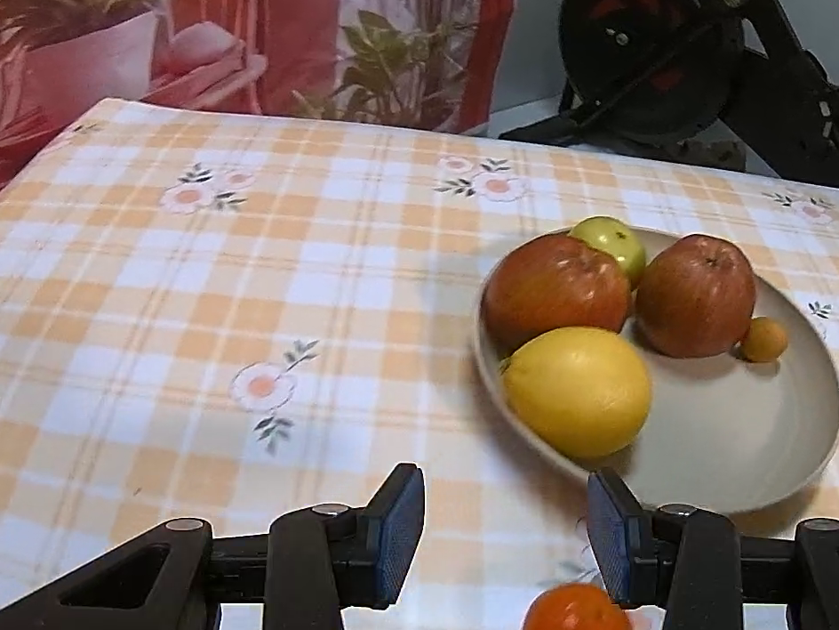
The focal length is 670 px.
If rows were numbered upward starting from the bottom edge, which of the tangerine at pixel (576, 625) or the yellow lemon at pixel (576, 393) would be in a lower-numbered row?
the tangerine
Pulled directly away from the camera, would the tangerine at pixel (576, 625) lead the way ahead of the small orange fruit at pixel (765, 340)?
no
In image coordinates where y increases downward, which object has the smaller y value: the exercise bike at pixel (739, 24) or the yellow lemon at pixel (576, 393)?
the exercise bike
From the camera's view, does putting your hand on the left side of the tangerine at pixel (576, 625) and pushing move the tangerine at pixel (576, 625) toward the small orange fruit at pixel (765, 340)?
yes
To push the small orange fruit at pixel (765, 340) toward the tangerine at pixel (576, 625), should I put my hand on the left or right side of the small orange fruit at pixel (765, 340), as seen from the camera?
right
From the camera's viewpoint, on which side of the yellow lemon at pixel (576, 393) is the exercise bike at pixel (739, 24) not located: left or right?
left
